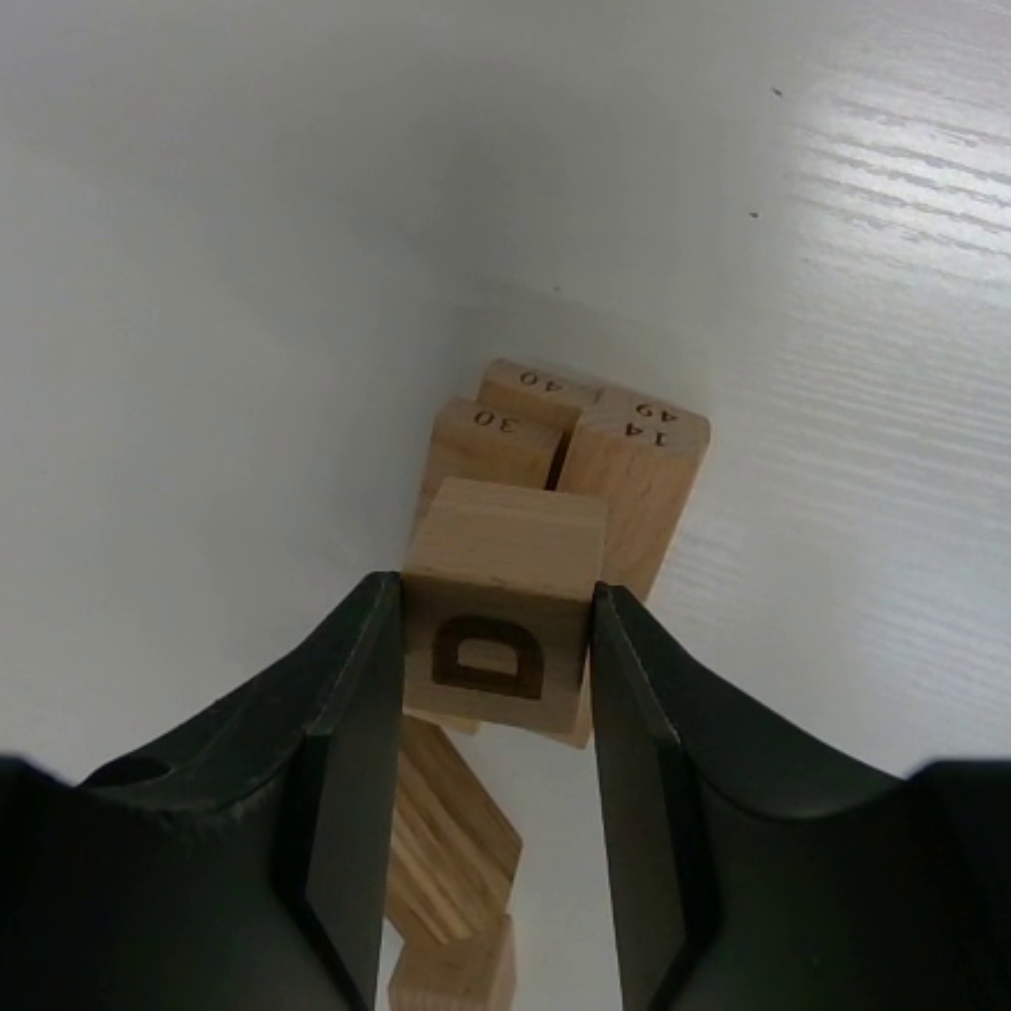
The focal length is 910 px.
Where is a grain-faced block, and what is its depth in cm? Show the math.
Position in the image: (500, 572)
Endpoints: (480, 717), (514, 488)
Apparent span = √((514 - 480)² + (717 - 488)²) = 232 px
Physical span ≈ 3.7 cm
Depth = focal length × physical span / apparent span = 910 × 3.7 / 232 = 14.5 cm
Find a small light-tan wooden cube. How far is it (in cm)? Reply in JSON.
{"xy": [470, 975], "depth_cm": 25.0}
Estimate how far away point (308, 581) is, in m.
0.237
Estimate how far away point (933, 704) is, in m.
0.212
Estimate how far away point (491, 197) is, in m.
0.188
